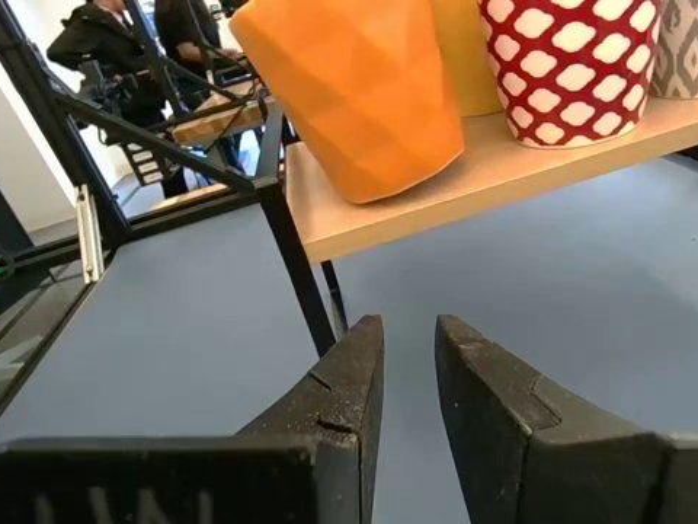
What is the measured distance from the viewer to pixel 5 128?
8.290 ft

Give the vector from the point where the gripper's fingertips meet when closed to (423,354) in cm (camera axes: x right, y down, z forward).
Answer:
(3.5, 4.5, 21.8)

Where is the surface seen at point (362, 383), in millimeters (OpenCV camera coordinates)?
(2, 18, 71)

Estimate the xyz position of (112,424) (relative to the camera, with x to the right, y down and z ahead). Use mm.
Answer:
(-172, 118, 352)

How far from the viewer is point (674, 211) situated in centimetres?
38.6

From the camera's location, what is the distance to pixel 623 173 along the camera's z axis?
0.466 metres

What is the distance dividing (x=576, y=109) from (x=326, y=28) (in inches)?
4.74

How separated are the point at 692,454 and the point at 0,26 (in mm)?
726

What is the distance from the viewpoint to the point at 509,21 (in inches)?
8.09

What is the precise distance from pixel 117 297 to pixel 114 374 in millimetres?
147

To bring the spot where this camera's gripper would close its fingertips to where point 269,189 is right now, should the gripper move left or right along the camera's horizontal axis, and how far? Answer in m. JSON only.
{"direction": "left", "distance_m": 0.049}

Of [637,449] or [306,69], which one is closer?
[637,449]

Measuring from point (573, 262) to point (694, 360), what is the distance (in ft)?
0.398

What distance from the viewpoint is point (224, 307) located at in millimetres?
448

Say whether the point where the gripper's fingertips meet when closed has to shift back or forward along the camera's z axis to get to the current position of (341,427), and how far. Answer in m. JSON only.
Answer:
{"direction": "back", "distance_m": 0.049}

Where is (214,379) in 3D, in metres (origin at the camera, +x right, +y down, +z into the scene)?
(-0.102, 0.089, 0.365)

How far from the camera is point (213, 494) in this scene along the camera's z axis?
0.113 ft

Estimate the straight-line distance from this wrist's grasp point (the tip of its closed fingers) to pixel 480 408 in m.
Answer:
0.032

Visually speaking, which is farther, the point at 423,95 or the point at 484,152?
the point at 484,152

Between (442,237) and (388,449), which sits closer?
(388,449)

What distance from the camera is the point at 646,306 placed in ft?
1.004

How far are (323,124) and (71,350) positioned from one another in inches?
15.12

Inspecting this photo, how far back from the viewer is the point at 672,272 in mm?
326

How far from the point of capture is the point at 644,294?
316mm

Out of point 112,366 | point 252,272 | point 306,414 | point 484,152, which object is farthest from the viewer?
point 252,272

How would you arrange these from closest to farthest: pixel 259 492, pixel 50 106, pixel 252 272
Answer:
pixel 259 492 < pixel 252 272 < pixel 50 106

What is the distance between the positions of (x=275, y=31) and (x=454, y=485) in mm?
226
